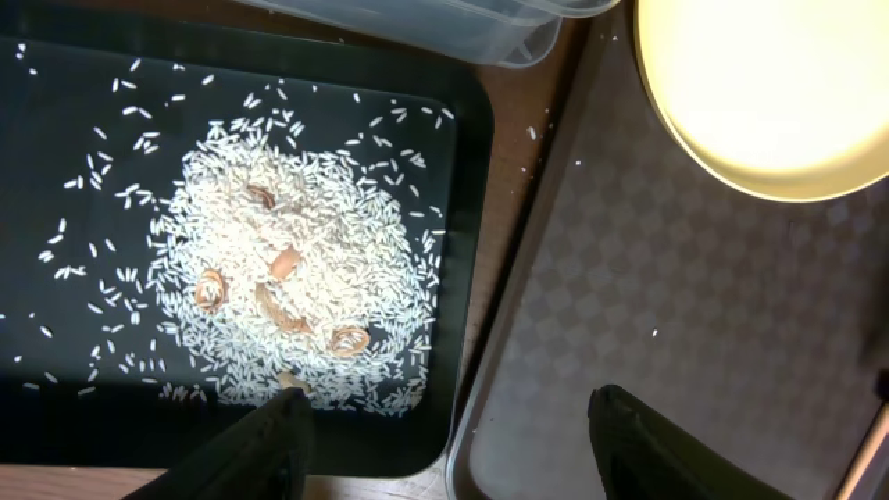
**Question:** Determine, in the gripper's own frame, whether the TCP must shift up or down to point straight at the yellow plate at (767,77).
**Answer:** Up

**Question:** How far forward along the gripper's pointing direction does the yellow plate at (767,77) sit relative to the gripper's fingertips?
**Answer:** Around 17.7 cm

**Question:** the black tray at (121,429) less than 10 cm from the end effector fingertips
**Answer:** No

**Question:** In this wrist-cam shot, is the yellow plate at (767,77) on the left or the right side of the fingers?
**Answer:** Right

